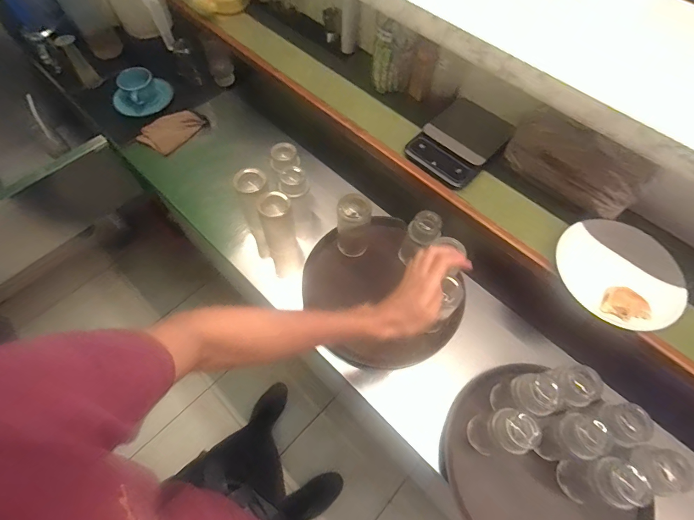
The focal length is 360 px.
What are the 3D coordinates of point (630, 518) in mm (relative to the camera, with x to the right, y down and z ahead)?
(458, 417, 579)

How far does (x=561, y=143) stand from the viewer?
2.069 ft

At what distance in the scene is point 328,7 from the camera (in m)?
0.844

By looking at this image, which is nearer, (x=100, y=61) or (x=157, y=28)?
(x=157, y=28)

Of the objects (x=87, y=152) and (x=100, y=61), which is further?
(x=100, y=61)

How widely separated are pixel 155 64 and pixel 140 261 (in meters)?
1.144

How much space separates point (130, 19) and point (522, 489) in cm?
153.7

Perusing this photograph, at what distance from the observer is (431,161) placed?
708mm

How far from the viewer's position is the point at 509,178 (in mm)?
703

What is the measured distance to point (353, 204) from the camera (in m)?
0.723

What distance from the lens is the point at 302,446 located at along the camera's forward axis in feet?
7.233

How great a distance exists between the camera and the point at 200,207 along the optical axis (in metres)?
0.902

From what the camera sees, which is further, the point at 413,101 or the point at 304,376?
the point at 304,376

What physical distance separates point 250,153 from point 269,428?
1087 millimetres

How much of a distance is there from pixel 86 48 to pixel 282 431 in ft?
4.852

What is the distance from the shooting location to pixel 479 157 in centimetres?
68.8

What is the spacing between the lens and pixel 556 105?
1.599 feet

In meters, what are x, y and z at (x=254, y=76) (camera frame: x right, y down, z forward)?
(-0.279, -0.554, 1.084)

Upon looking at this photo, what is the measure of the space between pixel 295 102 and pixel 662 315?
1022mm

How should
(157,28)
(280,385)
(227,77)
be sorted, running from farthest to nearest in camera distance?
1. (280,385)
2. (227,77)
3. (157,28)

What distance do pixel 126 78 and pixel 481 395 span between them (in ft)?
3.896

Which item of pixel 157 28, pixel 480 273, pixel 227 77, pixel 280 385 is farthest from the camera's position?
pixel 280 385

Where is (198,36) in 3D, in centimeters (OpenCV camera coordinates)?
(-40.2, -60.6, 97.1)
